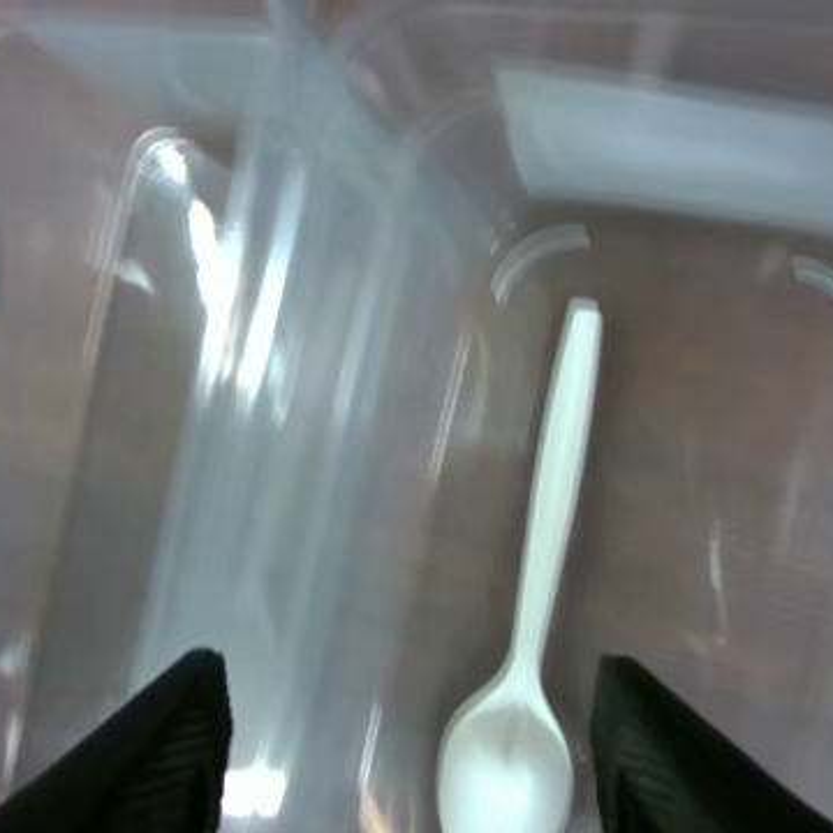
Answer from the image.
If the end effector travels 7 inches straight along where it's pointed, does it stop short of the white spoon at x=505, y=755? No.
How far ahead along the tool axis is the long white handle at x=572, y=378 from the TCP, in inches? 4.9
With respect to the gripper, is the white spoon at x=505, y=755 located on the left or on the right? right
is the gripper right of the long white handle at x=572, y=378 No.
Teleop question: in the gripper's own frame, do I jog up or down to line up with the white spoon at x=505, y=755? down
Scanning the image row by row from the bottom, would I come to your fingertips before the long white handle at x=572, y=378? Yes.
